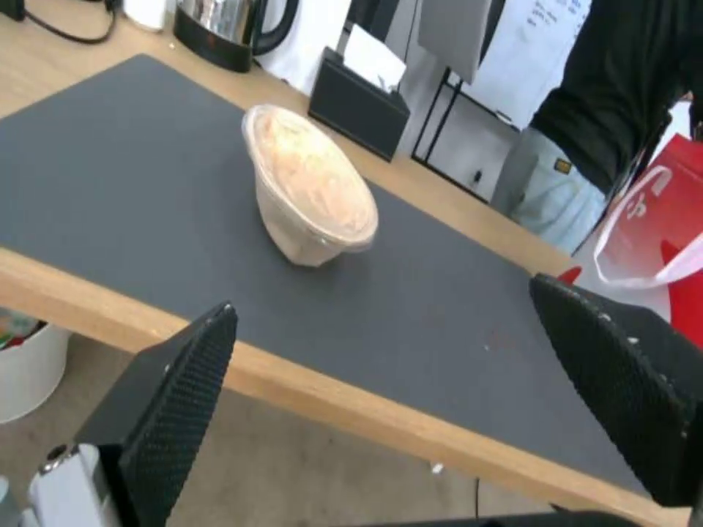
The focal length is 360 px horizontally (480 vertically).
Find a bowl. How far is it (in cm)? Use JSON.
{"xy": [312, 187], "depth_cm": 44.5}
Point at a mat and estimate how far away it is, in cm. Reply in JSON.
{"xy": [109, 167], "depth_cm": 34.2}
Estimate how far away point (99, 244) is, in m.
0.278
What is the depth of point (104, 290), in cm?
25.4
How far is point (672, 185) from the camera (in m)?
0.468
